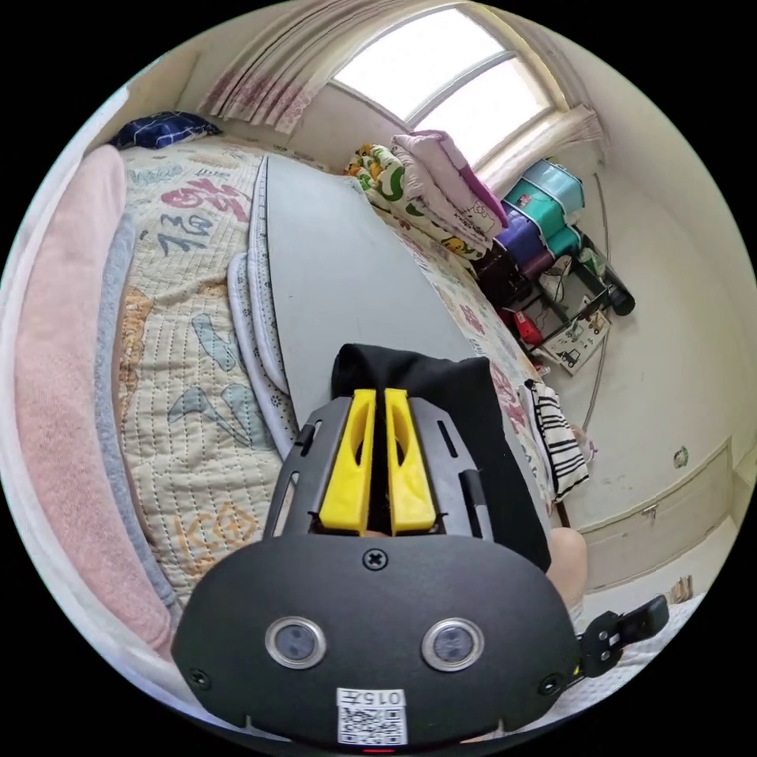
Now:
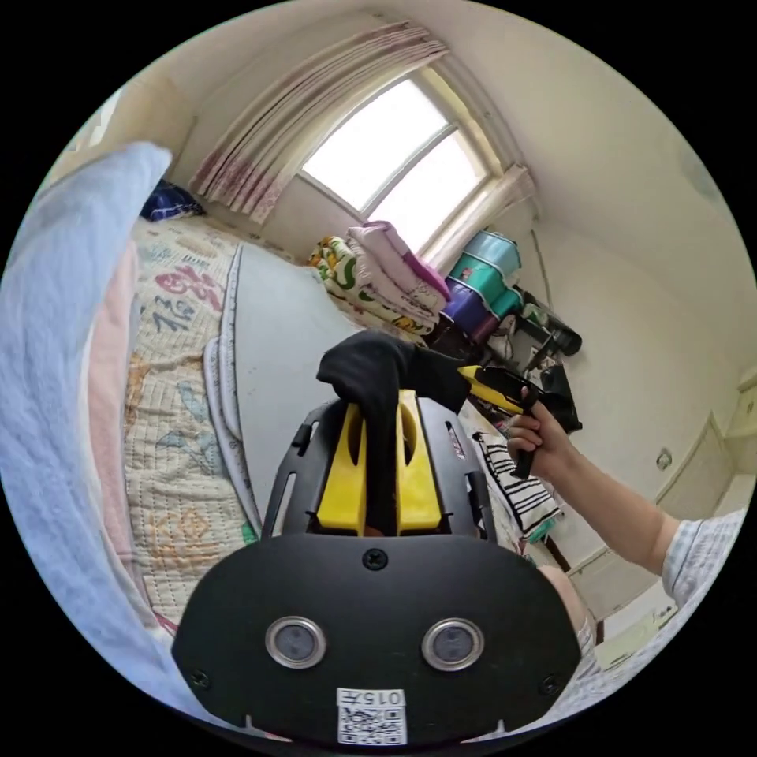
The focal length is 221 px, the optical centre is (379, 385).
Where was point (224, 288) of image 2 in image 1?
[250, 197]
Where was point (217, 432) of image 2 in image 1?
[252, 383]
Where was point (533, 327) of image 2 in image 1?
[589, 275]
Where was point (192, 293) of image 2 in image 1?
[210, 205]
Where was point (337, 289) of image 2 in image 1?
[382, 201]
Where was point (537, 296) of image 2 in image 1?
[596, 243]
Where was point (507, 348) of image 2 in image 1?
[558, 291]
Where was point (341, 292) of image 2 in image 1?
[385, 204]
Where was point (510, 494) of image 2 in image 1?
[553, 454]
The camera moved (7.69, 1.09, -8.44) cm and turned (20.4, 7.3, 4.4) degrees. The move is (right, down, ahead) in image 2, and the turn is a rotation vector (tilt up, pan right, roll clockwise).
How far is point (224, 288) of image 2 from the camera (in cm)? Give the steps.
Same point in image 1: (250, 197)
Lens distortion: too large to triangulate
Depth ≈ 53.0 cm
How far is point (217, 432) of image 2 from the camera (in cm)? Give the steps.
Same point in image 1: (252, 383)
Lens distortion: too large to triangulate
Depth ≈ 25.7 cm
